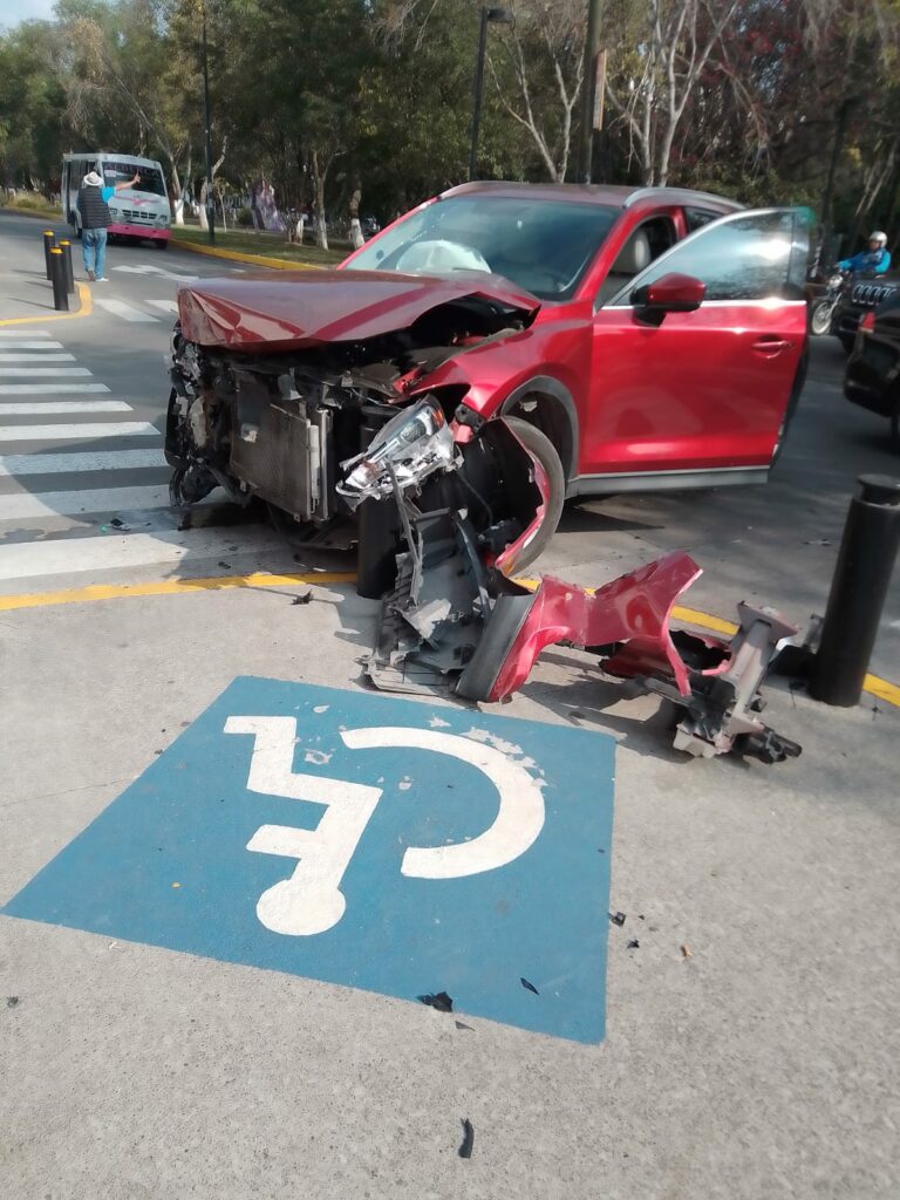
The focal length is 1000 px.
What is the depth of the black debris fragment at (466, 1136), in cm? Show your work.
Edge pixels: (469, 1119), (464, 1158)
Actual size ≈ 8.7 cm
Size in the image = √((469 - 464)² + (1158 - 1119)²) = 39 px
Depth = focal length · actual size / size in the image = 1000 · 8.7 / 39 = 223.1 cm
